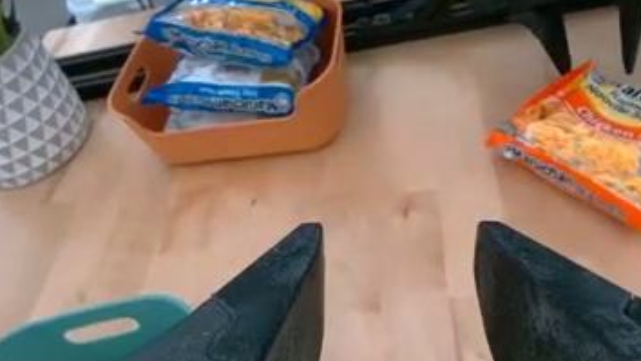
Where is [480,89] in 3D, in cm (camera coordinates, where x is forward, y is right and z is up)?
(52.6, 14.7, 8.3)

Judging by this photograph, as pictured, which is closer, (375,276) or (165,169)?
(375,276)

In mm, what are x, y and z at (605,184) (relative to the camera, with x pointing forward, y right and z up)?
(380, 189, -2)

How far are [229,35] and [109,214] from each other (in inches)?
7.88

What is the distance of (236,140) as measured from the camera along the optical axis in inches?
20.39

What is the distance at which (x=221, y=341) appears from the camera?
0.065m

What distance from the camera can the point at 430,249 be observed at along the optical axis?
424 mm

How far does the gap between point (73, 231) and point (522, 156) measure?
0.394 meters

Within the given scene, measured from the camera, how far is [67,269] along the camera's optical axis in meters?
0.509

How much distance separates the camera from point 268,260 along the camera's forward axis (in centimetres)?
9.0

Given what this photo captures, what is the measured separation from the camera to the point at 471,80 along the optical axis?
21.21 inches

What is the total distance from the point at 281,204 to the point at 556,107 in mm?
233

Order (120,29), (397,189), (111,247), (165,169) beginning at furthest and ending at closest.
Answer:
(120,29), (165,169), (111,247), (397,189)

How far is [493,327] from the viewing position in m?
0.096

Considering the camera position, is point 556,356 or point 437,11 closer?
point 556,356

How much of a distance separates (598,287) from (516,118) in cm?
38.6

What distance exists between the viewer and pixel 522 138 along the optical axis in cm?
42.7

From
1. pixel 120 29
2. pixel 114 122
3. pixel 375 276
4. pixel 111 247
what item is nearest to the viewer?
pixel 375 276

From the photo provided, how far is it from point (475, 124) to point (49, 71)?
0.412 m

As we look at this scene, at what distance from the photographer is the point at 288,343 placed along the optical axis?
74mm

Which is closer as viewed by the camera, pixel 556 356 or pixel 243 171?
pixel 556 356

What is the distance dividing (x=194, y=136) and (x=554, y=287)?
0.465 m

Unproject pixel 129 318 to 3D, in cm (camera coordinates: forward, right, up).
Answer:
(36.6, -11.6, -8.4)
